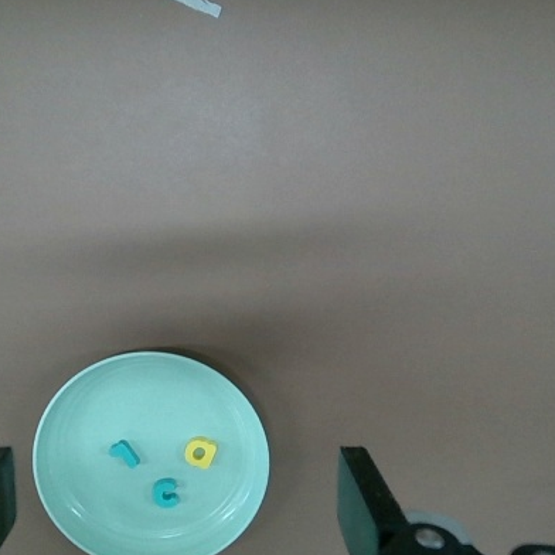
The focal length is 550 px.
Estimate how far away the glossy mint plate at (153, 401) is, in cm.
46.1
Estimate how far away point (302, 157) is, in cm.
44.8
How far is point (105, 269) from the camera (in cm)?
46.1
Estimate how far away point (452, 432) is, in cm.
48.1
